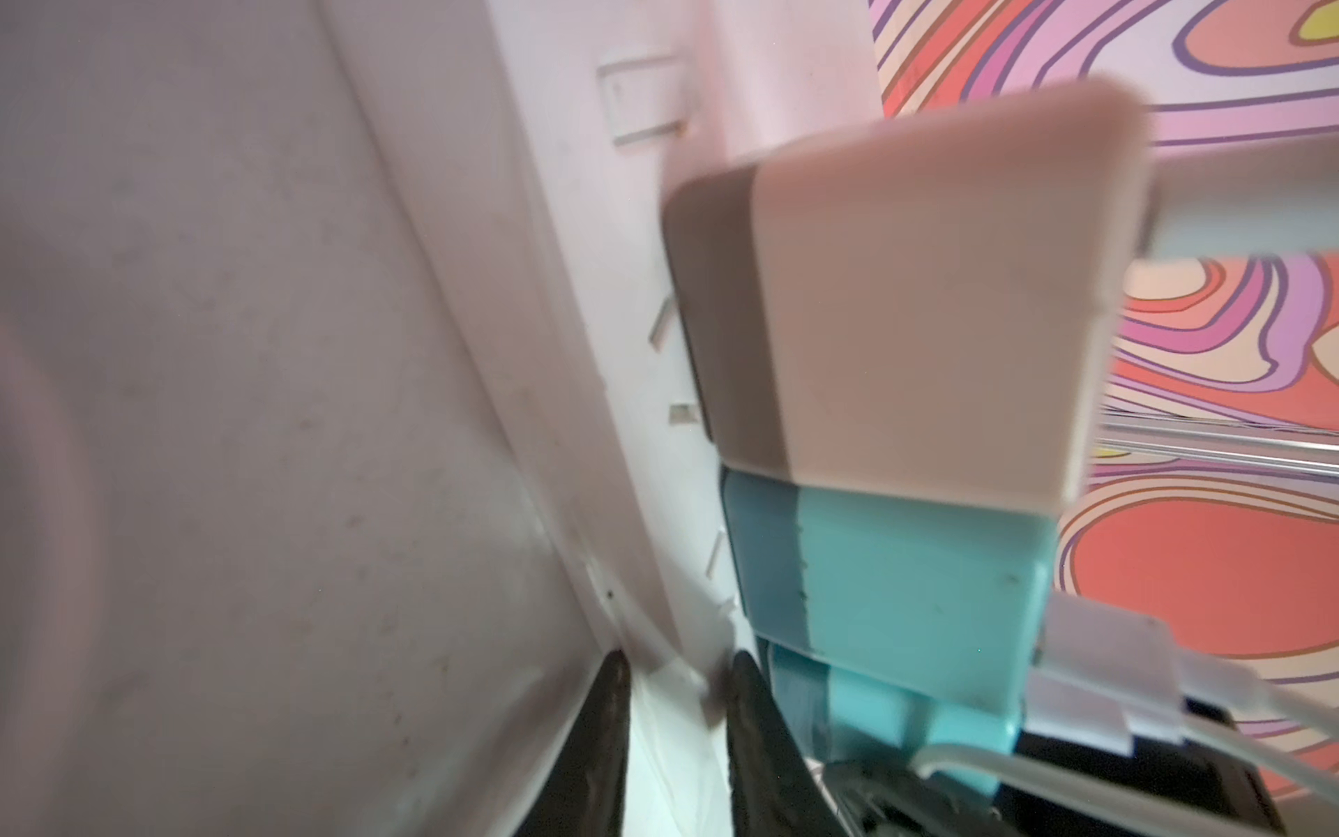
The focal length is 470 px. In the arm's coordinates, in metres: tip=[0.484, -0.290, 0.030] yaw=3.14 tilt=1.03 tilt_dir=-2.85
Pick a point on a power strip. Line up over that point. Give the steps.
Power strip: at (622, 327)
Going straight down, the gripper lands at: (673, 675)
Error right in the picture ~ -0.018 m
Error up in the picture ~ 0.067 m
Picture right, in the arm's axes = (cos(yaw), sin(yaw)) = (cos(3.14), sin(3.14)) = (-1.000, 0.002)
Picture up, in the arm's axes = (-sin(yaw), cos(yaw)) = (-0.002, -1.000)
Move = error right * picture right + error up * picture up = -0.018 * (-1.000, 0.002) + 0.067 * (-0.002, -1.000) = (0.018, -0.067) m
Goal = tip + move = (0.484, -0.290) + (0.018, -0.067) = (0.502, -0.357) m
Length of the move = sqrt(0.018**2 + (-0.067)**2) = 0.069 m
Lined up to begin with (within 0.02 m)? 0.069 >= 0.02, so no
